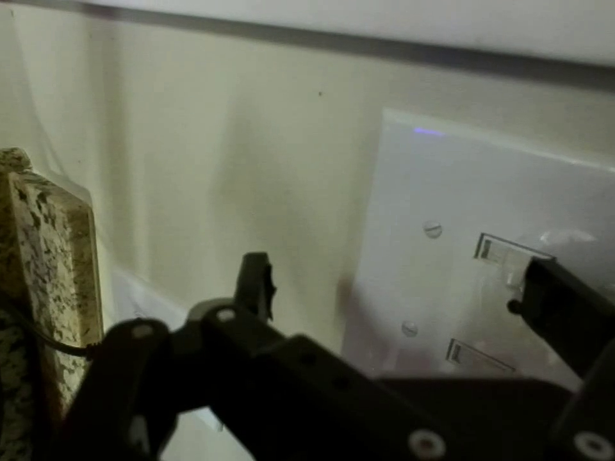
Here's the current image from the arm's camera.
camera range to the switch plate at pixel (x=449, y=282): 183 mm
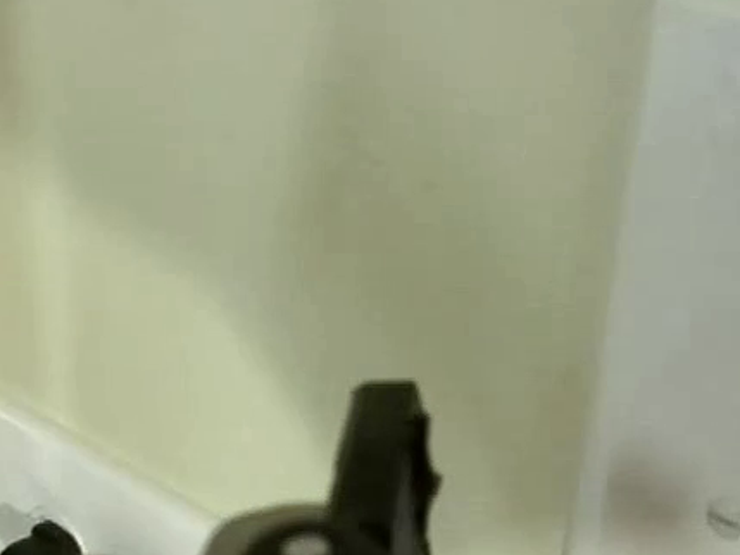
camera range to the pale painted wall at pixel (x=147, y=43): 298 mm
